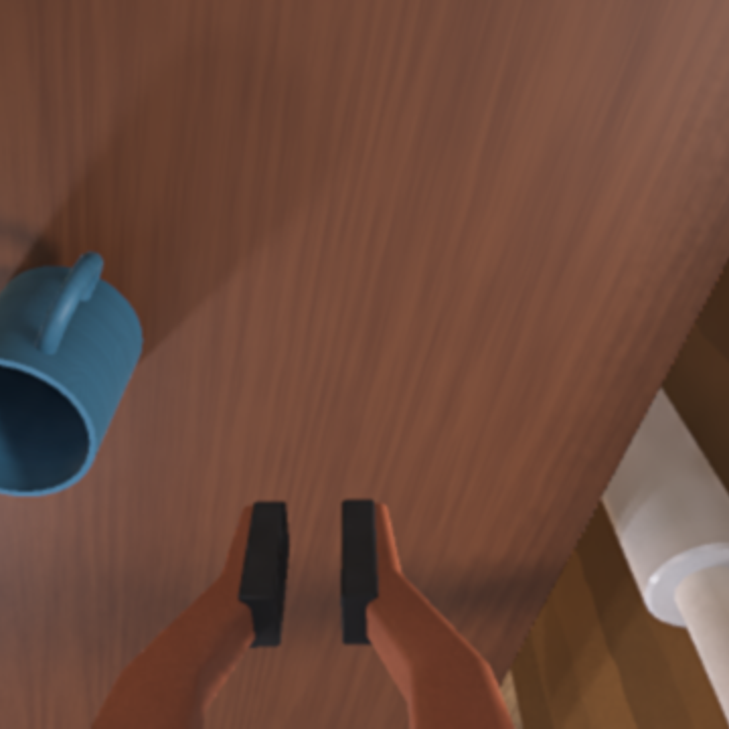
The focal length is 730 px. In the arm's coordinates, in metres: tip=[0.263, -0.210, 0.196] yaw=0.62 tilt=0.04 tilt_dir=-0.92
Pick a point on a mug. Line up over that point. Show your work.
Mug: at (19, 410)
Spot straight below the gripper: (333, 166)
Gap right in the image ~ -0.179 m
Gap up in the image ~ -0.123 m
Image right, in the arm's axes = (cos(yaw), sin(yaw)) = (cos(0.62), sin(0.62)) = (0.814, 0.581)
Image up, in the arm's axes = (-sin(yaw), cos(yaw)) = (-0.581, 0.814)
Move = gap right * image right + gap up * image up = -0.179 * (0.814, 0.581) + (-0.123) * (-0.581, 0.814) = (-0.074, -0.204) m
New position = tip + move = (0.263, -0.210) + (-0.074, -0.204) = (0.189, -0.414) m
Length of the move = sqrt((-0.074)**2 + (-0.204)**2) = 0.217 m
Lined up to begin with (within 0.02 m)? 0.217 >= 0.02, so no
